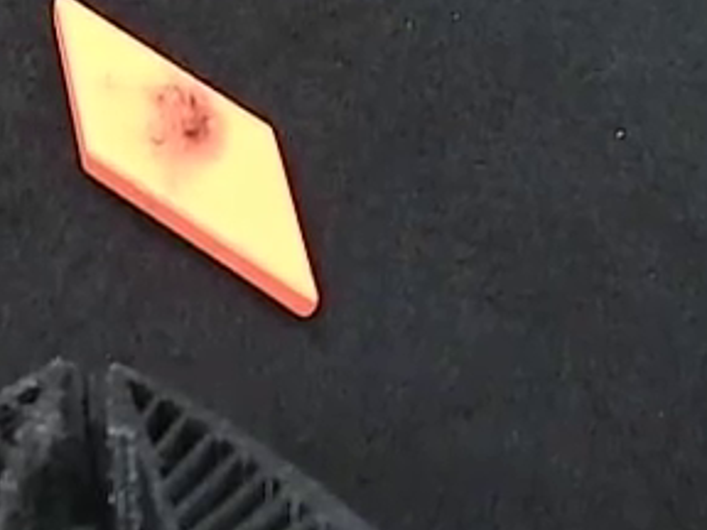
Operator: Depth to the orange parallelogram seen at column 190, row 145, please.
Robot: 0.197 m.
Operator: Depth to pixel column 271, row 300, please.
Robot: 0.199 m.
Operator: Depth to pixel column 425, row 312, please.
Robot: 0.208 m.
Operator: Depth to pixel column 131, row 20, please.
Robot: 0.214 m.
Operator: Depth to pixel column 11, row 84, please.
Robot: 0.201 m.
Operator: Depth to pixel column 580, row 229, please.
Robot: 0.226 m.
